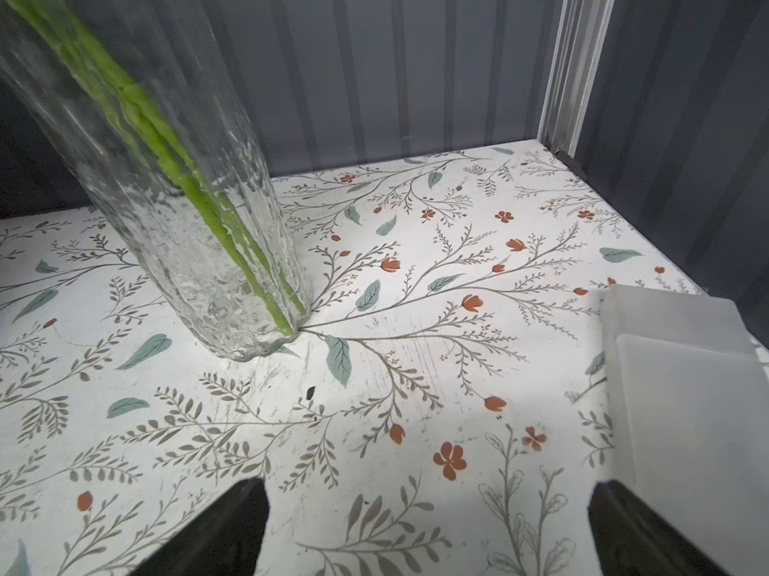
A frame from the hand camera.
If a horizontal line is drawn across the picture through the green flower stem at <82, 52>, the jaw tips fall below it.
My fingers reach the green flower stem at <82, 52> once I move 12 cm to the left, 11 cm up and 7 cm forward.
